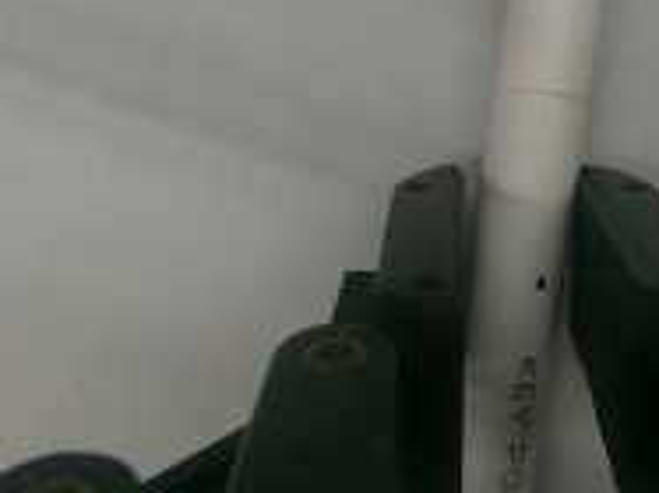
The distance from the white pen at (x=544, y=93) to the surface at (x=290, y=262) is 44 millimetres.
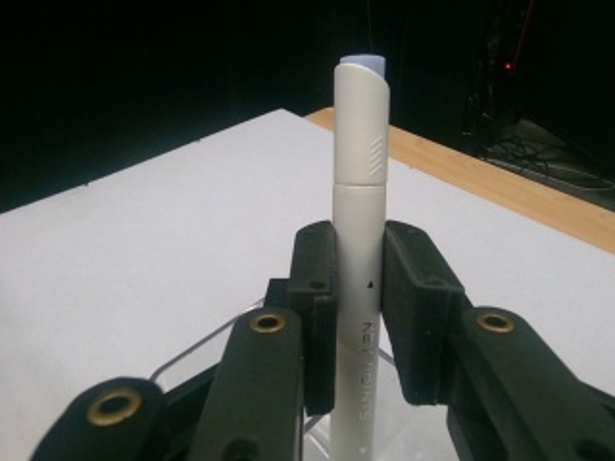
The distance from the surface at (x=291, y=193) to the white plastic pen at (x=360, y=221) is 307 millimetres.
